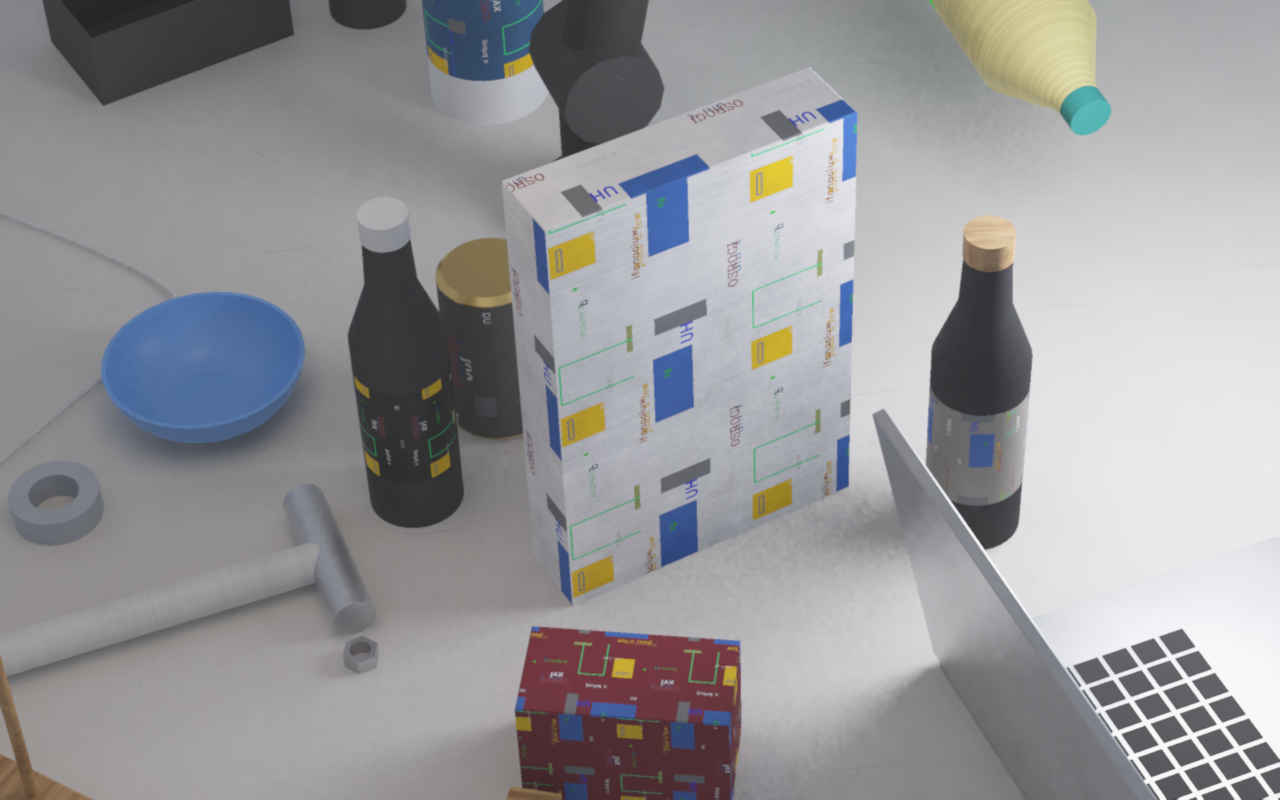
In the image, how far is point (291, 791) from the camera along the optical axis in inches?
64.16

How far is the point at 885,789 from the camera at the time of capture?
5.302ft

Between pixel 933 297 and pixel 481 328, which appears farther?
pixel 933 297

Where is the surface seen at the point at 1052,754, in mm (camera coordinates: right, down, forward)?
(215, 184, 1472)

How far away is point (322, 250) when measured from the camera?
198.5 cm

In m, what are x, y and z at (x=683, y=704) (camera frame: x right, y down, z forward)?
(0.024, 0.168, 1.566)

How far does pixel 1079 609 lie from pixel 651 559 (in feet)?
0.857

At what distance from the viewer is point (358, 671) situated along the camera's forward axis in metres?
1.691

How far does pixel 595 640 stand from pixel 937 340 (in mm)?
274

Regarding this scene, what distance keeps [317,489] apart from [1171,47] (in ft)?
2.511

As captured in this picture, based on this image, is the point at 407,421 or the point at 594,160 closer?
the point at 594,160

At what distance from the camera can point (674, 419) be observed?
1671 mm

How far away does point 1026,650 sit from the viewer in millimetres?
1415

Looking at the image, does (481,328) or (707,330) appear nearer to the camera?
(707,330)

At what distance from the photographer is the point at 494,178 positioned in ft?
6.684

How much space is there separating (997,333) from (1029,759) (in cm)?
25.6

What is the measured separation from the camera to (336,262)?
1.974 m
